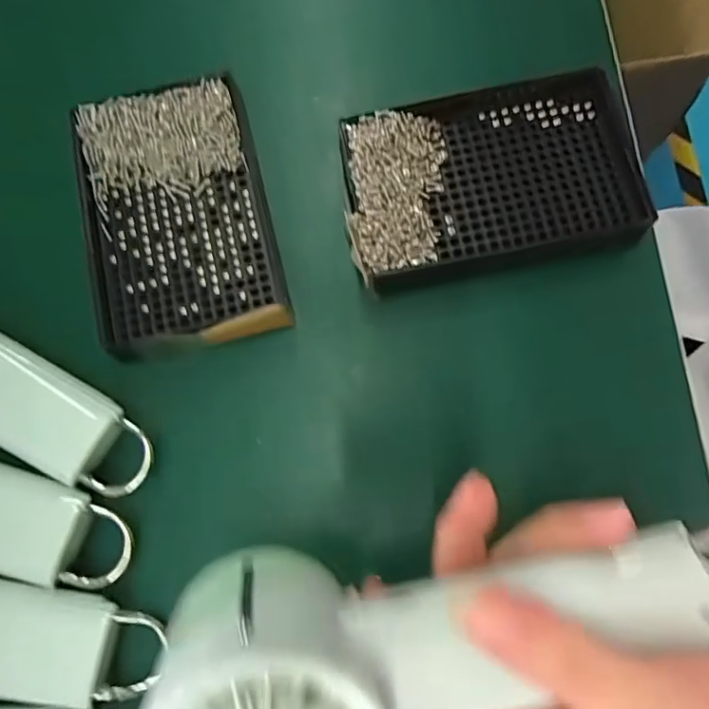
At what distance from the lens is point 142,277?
0.270 m

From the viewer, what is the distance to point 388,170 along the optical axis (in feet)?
0.862

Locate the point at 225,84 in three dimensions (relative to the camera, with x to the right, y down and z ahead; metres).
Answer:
(-0.068, -0.143, 0.285)

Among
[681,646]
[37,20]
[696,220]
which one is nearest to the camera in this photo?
[681,646]

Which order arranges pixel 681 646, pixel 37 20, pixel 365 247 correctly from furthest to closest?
1. pixel 37 20
2. pixel 365 247
3. pixel 681 646

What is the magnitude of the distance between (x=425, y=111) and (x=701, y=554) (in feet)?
0.758

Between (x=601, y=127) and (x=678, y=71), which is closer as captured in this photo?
(x=601, y=127)

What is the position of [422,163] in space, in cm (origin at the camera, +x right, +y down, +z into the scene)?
(3.4, -9.6, 27.1)

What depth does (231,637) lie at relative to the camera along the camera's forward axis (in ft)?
0.452

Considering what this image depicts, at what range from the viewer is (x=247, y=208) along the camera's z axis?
0.909 ft

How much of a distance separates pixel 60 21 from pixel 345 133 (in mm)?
429

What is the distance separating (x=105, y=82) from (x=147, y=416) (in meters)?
0.488

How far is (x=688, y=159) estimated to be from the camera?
1079 millimetres

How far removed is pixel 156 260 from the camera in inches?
10.71

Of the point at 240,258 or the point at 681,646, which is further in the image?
the point at 240,258

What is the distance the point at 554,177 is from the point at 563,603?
0.201 meters

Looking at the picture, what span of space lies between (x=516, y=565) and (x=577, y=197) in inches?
7.27

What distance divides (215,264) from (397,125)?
11.5cm

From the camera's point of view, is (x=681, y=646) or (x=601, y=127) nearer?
(x=681, y=646)

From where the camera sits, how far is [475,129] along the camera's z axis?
282 mm

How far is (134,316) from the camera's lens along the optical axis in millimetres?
266

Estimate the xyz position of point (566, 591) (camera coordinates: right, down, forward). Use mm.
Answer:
(65, 72, 164)

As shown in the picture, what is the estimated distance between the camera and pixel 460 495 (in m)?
0.171
